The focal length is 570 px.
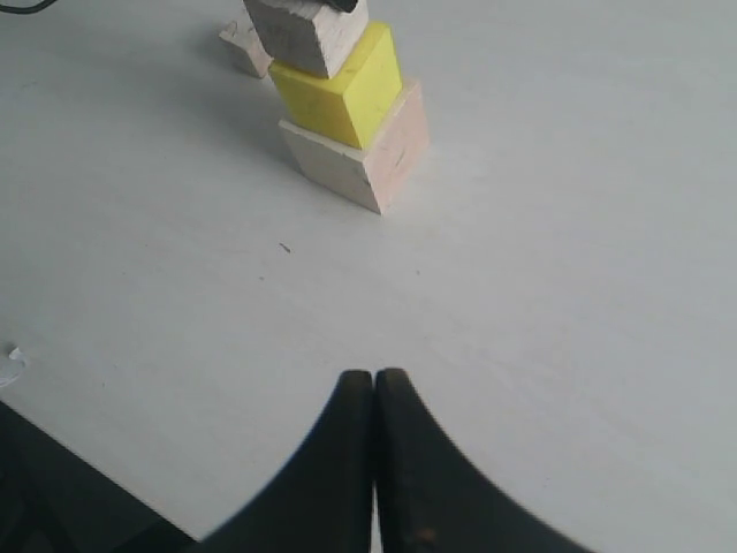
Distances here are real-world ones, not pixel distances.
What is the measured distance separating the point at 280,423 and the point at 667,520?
10.05 inches

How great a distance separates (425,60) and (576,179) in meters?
0.181

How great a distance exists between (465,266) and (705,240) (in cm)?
16.8

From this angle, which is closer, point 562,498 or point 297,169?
point 562,498

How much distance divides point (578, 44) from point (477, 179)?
158mm

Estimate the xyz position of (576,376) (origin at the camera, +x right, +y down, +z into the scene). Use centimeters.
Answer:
(14.2, 8.2, 38.6)

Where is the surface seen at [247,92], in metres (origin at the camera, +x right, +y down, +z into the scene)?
(-0.116, -0.157, 0.555)

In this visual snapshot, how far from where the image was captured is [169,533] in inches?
16.65

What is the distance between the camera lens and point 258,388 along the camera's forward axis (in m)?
0.429

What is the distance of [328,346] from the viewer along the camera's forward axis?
431 millimetres

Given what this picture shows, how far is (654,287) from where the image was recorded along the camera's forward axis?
1.313ft

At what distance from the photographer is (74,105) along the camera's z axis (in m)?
0.594

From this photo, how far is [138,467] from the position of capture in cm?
42.3

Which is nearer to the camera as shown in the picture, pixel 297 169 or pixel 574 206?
pixel 574 206

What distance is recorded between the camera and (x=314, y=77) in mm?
358

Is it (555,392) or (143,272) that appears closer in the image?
(555,392)

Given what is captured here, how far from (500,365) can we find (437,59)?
288mm

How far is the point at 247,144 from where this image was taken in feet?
1.733

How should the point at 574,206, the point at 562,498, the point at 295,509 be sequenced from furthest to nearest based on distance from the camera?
the point at 574,206 > the point at 562,498 > the point at 295,509

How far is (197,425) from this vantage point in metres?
0.427

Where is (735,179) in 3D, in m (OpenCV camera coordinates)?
(0.271, -0.055, 0.422)

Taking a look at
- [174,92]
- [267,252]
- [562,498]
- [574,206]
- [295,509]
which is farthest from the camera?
[174,92]

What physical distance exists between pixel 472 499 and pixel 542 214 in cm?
39.4
